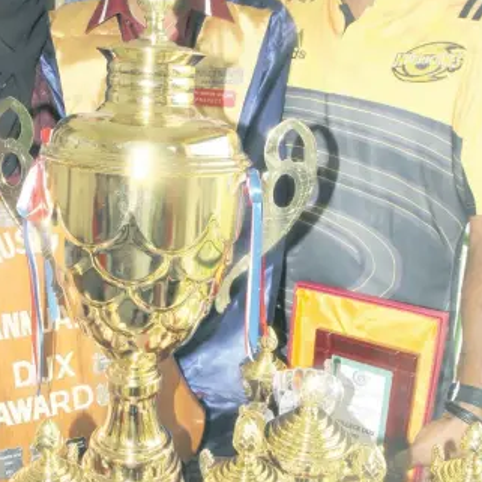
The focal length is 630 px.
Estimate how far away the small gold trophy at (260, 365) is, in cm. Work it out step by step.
Endpoints: (271, 327), (251, 404)
Real span: about 12.2 cm
Span in the image = sqrt((271 - 251)^2 + (404 - 327)^2) = 80 px
Distance = focal length * real span / span in the image = 630 * 12.2 / 80 = 96.1 cm
